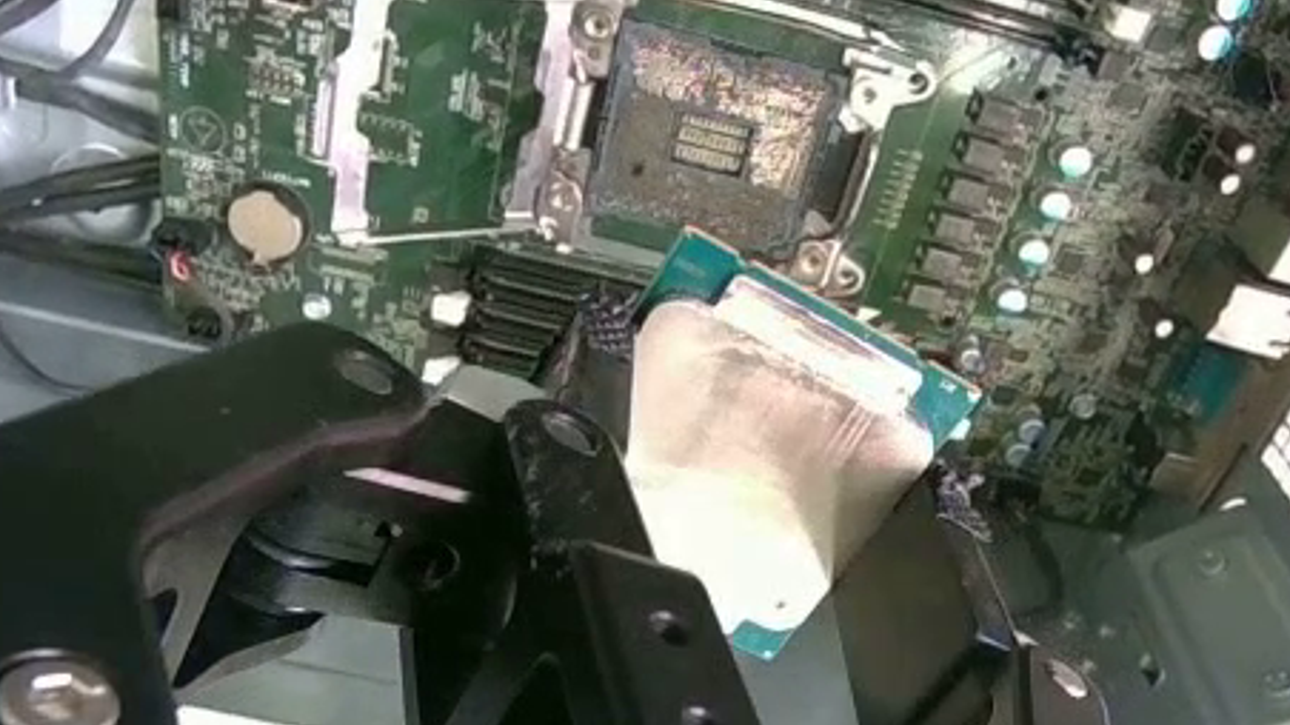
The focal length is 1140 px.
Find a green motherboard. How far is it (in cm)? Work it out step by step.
Position in the image: (983, 84)
Edges: (164, 178), (1288, 178)
Size in the image = 1288 - 164 = 1124 px
Physical size: about 29.9 cm
Depth = focal length * physical size / size in the image = 1140 * 29.9 / 1124 = 30.3 cm
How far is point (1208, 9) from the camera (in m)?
0.273
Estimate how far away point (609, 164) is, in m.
0.298
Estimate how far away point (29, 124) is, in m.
0.315
